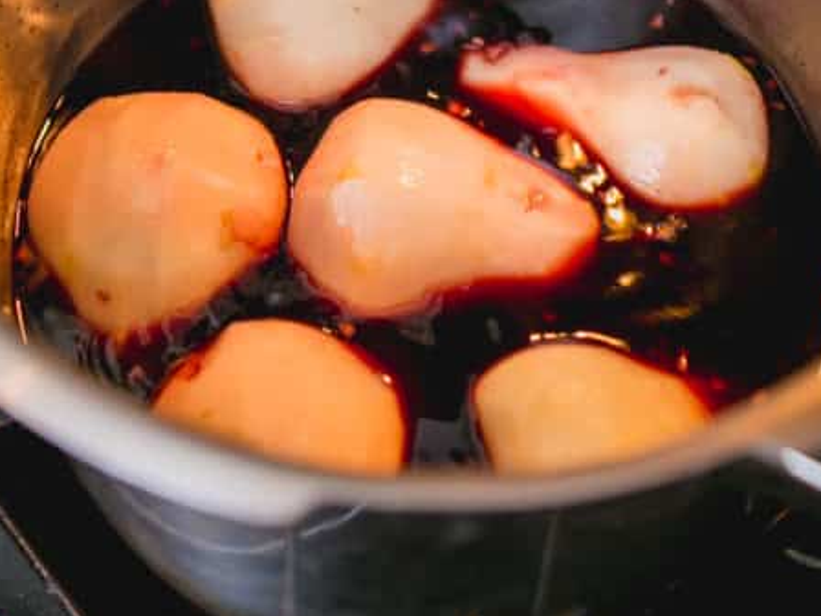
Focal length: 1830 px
> I want to know how far the peeled pear seen at (427, 213) is from the camera. Tell me briefly.
The z-distance from the camera to the peeled pear seen at (427, 213) is 501 millimetres.
> Give me the width of the peeled pear seen at (427, 213), please. Tell me briefly.
The peeled pear seen at (427, 213) is approximately 55 millimetres in width.
> I'm curious how long the peeled pear seen at (427, 213) is. Tell me briefly.
The actual length of the peeled pear seen at (427, 213) is close to 83 millimetres.
